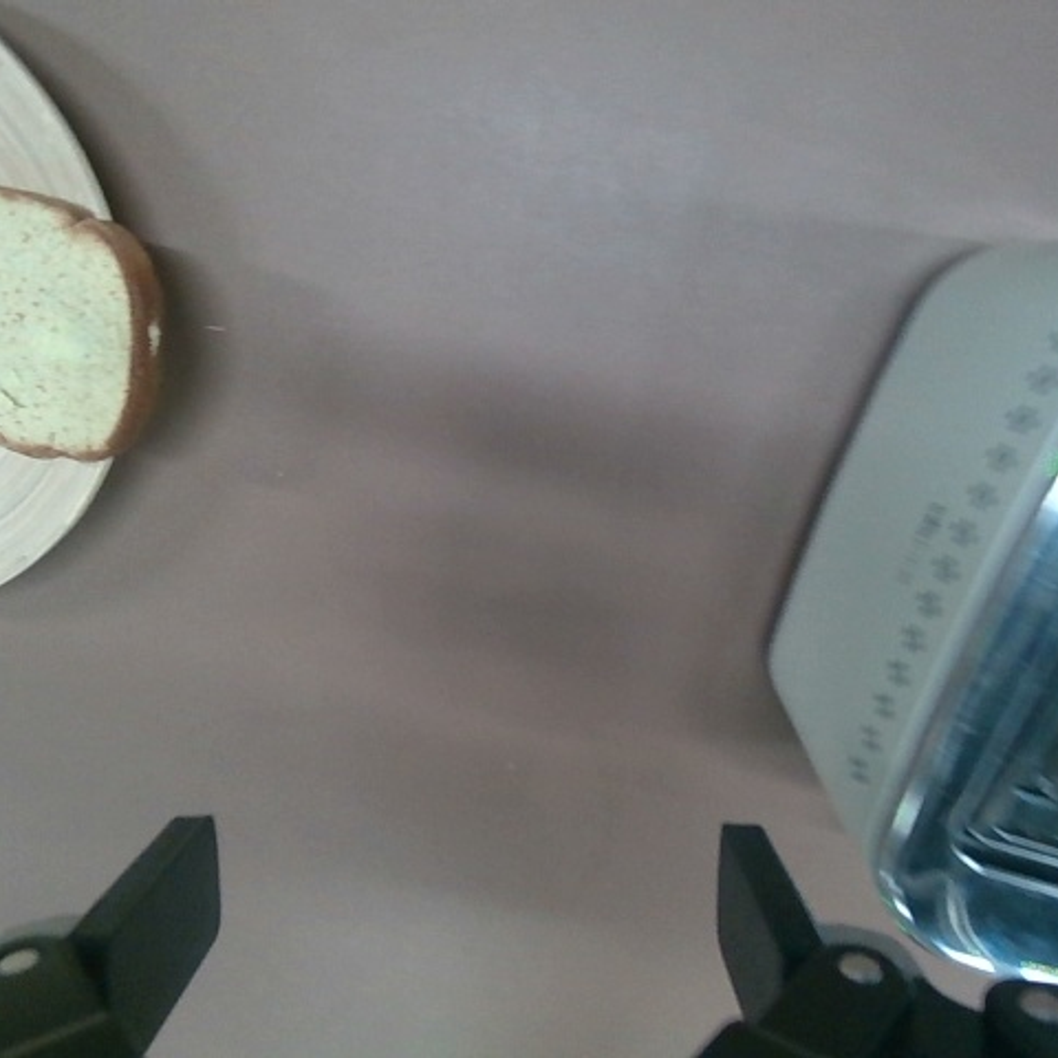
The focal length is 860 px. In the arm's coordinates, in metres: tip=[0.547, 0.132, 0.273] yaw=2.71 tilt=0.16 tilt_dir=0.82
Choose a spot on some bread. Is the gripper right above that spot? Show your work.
Bread: at (25, 307)
Spot straight below the gripper: (532, 505)
Gap right in the image ≈ -0.215 m
Gap up in the image ≈ 0.101 m
Image right, in the arm's axes = (cos(yaw), sin(yaw)) = (cos(2.71), sin(2.71)) = (-0.908, 0.418)
Image up, in the arm's axes = (-sin(yaw), cos(yaw)) = (-0.418, -0.908)
Move = gap right × image right + gap up × image up = -0.215 × (-0.908, 0.418) + 0.101 × (-0.418, -0.908) = (0.153, -0.182) m
Goal = tip + move = (0.547, 0.132) + (0.153, -0.182) = (0.700, -0.050) m
Length of the move = √(0.153² + (-0.182)²) = 0.238 m
Lined up (within 0.02 m)? 0.238 ≥ 0.02, so no
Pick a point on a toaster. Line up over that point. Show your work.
Toaster: at (999, 651)
Spot straight below the gripper: (532, 505)
Gap right in the image ≈ 0.147 m
Gap up in the image ≈ -0.003 m
Image right, in the arm's axes = (cos(yaw), sin(yaw)) = (cos(2.71), sin(2.71)) = (-0.908, 0.418)
Image up, in the arm's axes = (-sin(yaw), cos(yaw)) = (-0.418, -0.908)
Move = gap right × image right + gap up × image up = 0.147 × (-0.908, 0.418) + (-0.003) × (-0.418, -0.908) = (-0.132, 0.064) m
Goal = tip + move = (0.547, 0.132) + (-0.132, 0.064) = (0.415, 0.196) m
Length of the move = √((-0.132)² + 0.064²) = 0.147 m
Lined up to begin with (within 0.02 m)? 0.147 ≥ 0.02, so no
